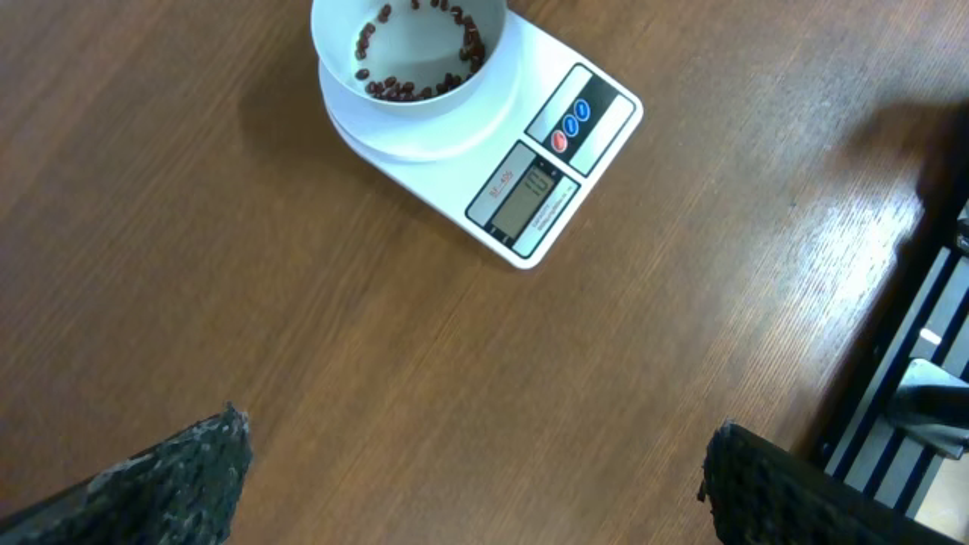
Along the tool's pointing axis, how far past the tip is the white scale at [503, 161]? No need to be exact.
0.28 meters
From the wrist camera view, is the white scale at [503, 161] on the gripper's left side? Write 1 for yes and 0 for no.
0
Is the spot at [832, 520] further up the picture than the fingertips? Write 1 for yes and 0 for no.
0
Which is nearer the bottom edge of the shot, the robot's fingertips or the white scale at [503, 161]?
the robot's fingertips
